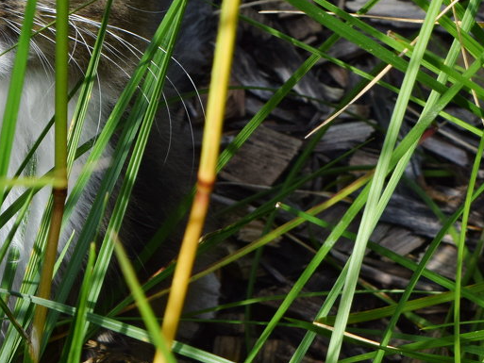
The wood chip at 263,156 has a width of 1.0 inches.
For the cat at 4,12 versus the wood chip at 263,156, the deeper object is the wood chip.
